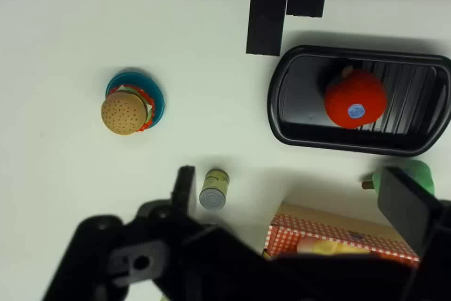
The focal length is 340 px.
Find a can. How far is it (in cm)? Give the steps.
Position in the image: (213, 194)
Endpoints: (210, 209), (218, 168)
Size in the image = √((218 − 210)² + (209 − 168)²) = 42 px
Real size ≈ 7.2 cm
Distance = focal length × real size / size in the image = 340 × 7.2 / 42 = 58.3 cm
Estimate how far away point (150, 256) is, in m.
0.12
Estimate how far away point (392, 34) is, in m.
0.47
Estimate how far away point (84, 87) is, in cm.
56.8
